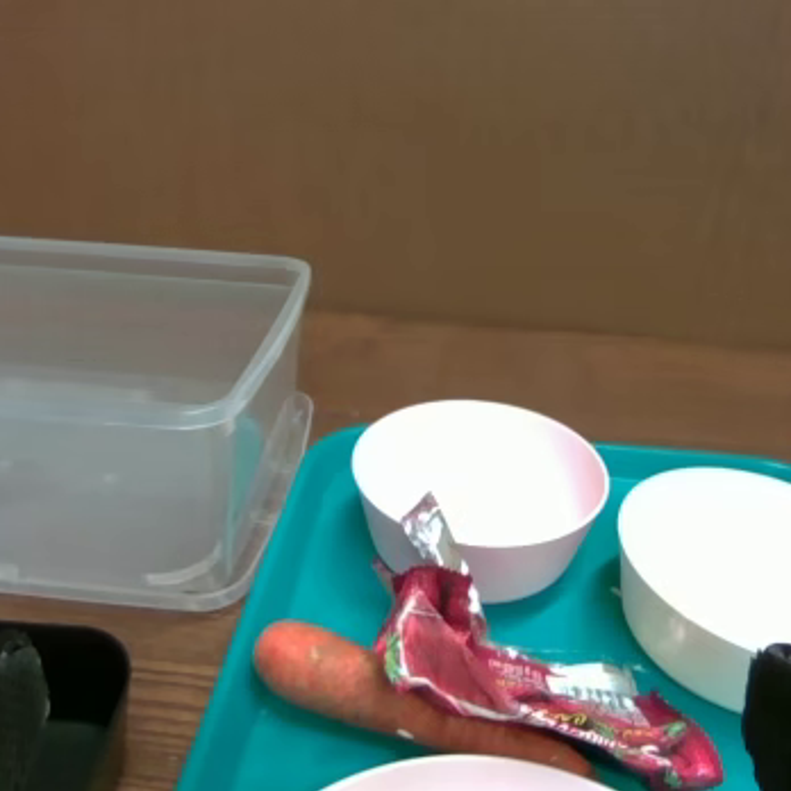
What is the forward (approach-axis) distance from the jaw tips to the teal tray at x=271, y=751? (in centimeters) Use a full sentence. Moving straight along its axis, the tool tip reaches the level of the teal tray at x=271, y=751 after 11.4 centimeters.
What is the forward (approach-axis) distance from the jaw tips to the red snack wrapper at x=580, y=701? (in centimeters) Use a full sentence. Moving straight along its axis, the tool tip reaches the level of the red snack wrapper at x=580, y=701 after 11.9 centimeters.
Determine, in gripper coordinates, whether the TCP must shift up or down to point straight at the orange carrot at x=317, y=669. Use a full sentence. To aim directly at the orange carrot at x=317, y=669, the end effector must shift, in its own frame, down.
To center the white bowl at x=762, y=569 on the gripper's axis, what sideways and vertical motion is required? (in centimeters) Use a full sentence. To line the gripper up with the white bowl at x=762, y=569 in its own frame, it should move 17.2 centimeters right and 14.8 centimeters down.
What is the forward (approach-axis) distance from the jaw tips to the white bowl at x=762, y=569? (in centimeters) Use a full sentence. Moving straight along its axis, the tool tip reaches the level of the white bowl at x=762, y=569 after 20.9 centimeters.
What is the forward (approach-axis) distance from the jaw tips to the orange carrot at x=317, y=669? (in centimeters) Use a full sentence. Moving straight along its axis, the tool tip reaches the level of the orange carrot at x=317, y=669 after 12.8 centimeters.
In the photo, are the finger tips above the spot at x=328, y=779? Yes.
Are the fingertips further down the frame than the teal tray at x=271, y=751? No.
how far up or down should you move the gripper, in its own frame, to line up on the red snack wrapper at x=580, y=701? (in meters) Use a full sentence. The up/down move of the end effector in its own frame that lines it up with the red snack wrapper at x=580, y=701 is 0.136 meters down.
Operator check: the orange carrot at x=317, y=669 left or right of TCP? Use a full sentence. The lateral correction needed for the orange carrot at x=317, y=669 is to the left.
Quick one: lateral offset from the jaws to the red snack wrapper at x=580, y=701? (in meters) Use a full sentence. Relative to the jaws, the side-to-side position of the red snack wrapper at x=580, y=701 is 0.065 meters right.
